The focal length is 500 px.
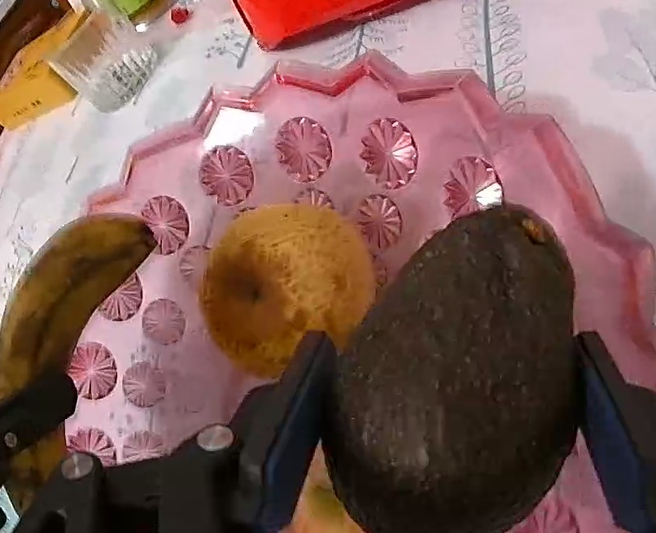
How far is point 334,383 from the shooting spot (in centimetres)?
10.8

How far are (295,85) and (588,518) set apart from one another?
19.7 cm

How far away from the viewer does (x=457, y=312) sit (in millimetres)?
99

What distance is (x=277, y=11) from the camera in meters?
0.291

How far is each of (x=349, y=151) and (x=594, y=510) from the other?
16.9 cm

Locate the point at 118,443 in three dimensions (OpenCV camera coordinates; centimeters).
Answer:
(-10.8, 8.8, 22.2)

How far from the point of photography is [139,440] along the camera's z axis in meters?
0.226

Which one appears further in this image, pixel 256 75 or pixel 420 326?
pixel 256 75

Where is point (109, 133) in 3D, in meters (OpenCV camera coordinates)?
(-0.200, -0.109, 0.402)

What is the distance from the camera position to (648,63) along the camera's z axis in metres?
0.205

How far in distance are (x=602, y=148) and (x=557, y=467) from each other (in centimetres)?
16.8

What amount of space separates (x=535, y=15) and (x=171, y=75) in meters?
0.297

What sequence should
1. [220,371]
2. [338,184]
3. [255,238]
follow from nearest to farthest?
[255,238] < [338,184] < [220,371]

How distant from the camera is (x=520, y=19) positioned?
0.829 feet

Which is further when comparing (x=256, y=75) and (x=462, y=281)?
(x=256, y=75)

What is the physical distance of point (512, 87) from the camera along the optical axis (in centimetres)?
23.7

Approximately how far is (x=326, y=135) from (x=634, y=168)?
14.2 centimetres

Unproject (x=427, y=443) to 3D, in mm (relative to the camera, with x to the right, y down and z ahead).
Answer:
(17, 33, 87)

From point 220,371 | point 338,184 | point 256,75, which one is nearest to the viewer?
point 338,184

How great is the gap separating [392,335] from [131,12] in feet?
1.583

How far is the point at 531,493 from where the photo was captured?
0.291 ft

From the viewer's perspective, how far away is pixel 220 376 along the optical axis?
245 mm

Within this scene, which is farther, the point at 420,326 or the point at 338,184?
the point at 338,184
